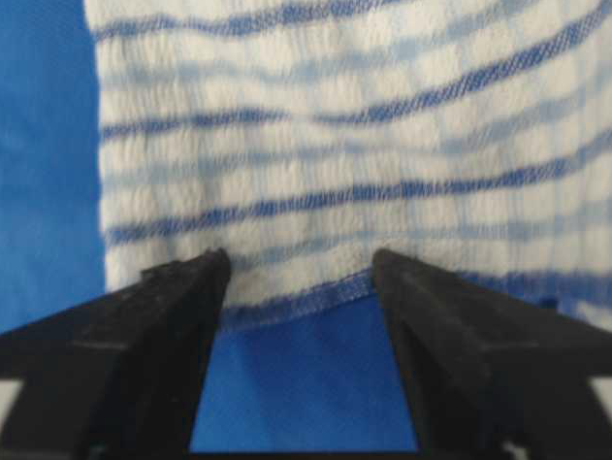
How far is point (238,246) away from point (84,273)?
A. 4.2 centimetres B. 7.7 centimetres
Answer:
A
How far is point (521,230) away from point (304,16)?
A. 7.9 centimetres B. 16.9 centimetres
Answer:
A
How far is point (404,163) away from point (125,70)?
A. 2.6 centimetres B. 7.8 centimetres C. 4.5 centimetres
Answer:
B
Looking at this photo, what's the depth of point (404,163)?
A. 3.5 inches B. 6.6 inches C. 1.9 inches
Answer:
B
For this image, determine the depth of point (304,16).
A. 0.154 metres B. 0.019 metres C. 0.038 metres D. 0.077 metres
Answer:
A
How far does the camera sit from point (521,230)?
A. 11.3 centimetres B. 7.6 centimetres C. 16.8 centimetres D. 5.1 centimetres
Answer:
C
